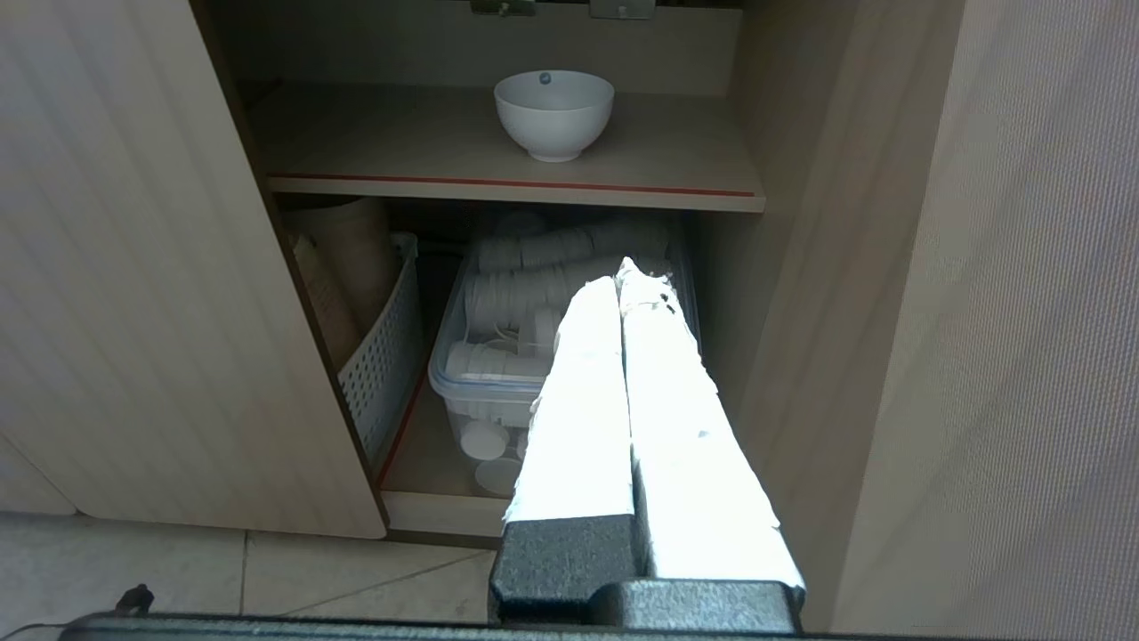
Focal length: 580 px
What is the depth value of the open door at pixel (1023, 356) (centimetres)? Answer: Its depth is about 21.0 cm.
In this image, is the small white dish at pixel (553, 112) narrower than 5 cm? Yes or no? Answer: No
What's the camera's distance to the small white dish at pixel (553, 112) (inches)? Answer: Close to 20.3 in.
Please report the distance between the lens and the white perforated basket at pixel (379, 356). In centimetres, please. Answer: Around 75.8 cm.
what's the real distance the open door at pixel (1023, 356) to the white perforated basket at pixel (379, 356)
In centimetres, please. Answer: About 69.2 cm.
